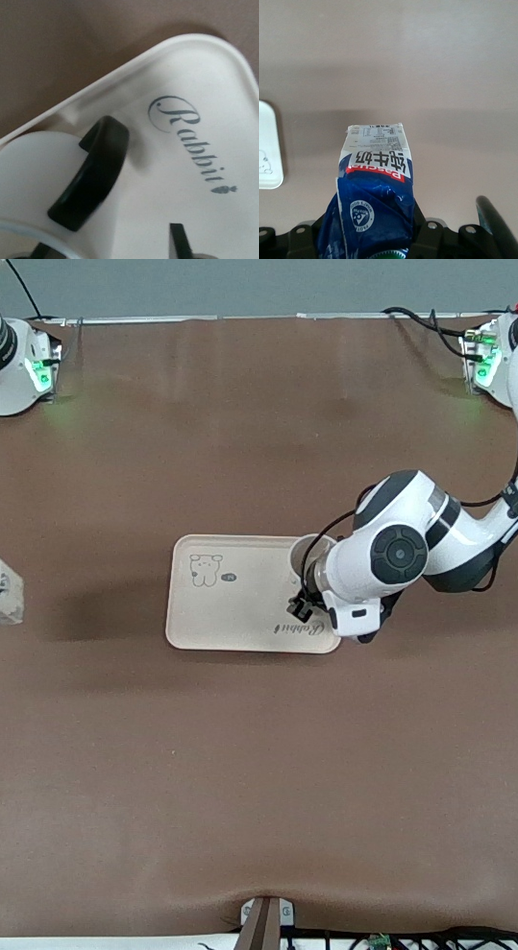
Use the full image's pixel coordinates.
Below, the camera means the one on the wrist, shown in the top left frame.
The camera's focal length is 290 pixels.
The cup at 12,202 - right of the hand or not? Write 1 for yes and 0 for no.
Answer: 0
